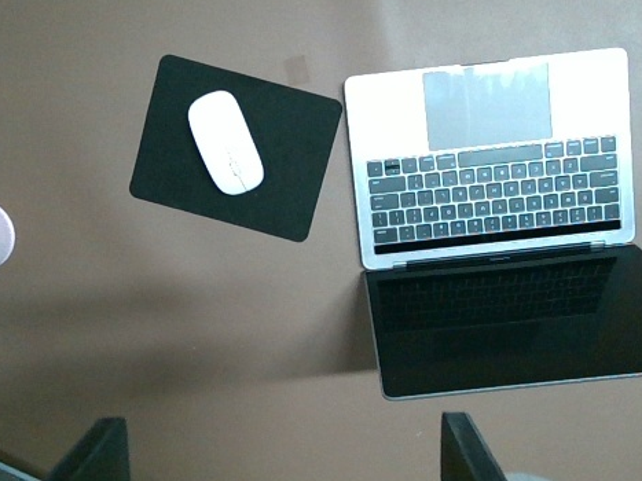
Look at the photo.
(1) How far is the spot at pixel [630, 147] from where the picture was taken? Answer in mm.
Solution: Somewhere near 568 mm.
(2) how far away is the spot at pixel [296, 11] from the camera in this shot
Answer in mm.
Solution: Maybe 562 mm.
(3) Length of the straight line joining the spot at pixel [296, 11] and the spot at pixel [279, 169]? Answer in mm.
Solution: Best guess: 170 mm.
(4) Depth estimate for the spot at pixel [25, 377], please. Answer in mm.
Solution: It's roughly 625 mm from the lens.
(5) Is the spot at pixel [296, 281] out past 1000 mm from the camera? (Y/N)
Solution: N
(6) Measure the straight-line distance from the spot at pixel [630, 147] to the spot at pixel [329, 451]. Answer in mm.
Solution: approx 478 mm
(7) How far is the spot at pixel [510, 395] from me, looking through this camera? Answer in mm.
Solution: 614 mm from the camera.
(8) What depth does the camera see the spot at pixel [329, 451] at? Answer in mm.
Solution: It's 628 mm away.
